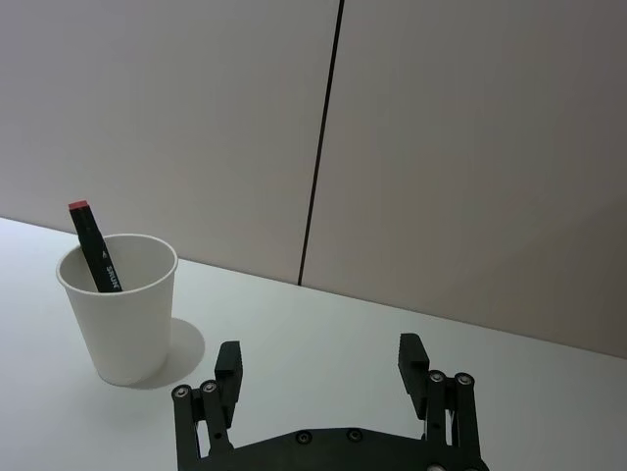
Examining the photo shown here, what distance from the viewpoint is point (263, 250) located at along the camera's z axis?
489mm

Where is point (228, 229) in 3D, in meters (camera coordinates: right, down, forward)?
(-0.104, -0.009, 0.484)

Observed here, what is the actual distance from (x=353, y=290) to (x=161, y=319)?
24.3 cm

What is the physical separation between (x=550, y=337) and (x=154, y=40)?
0.565m

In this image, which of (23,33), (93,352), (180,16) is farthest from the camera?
(23,33)

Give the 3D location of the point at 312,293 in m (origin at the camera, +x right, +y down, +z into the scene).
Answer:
(0.000, 0.073, 0.489)

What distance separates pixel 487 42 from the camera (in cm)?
34.4

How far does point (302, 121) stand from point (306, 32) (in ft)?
0.274

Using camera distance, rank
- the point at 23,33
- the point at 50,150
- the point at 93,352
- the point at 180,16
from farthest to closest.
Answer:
the point at 50,150, the point at 23,33, the point at 180,16, the point at 93,352

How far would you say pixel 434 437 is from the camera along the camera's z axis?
0.445ft

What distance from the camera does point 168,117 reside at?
43.3 cm

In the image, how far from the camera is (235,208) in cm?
47.0

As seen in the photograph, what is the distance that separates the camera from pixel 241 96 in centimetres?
40.8

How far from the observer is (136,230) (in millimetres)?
513

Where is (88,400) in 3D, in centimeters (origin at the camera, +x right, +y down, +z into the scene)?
(-19.7, 14.5, 33.7)

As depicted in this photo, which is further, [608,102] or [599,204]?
[599,204]

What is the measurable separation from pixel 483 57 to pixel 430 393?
321 millimetres

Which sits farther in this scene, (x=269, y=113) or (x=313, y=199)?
(x=313, y=199)

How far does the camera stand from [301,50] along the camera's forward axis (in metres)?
0.377

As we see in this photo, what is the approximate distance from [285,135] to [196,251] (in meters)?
0.201

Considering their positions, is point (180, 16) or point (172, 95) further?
point (172, 95)

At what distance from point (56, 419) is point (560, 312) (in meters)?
0.527

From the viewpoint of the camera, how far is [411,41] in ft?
1.166
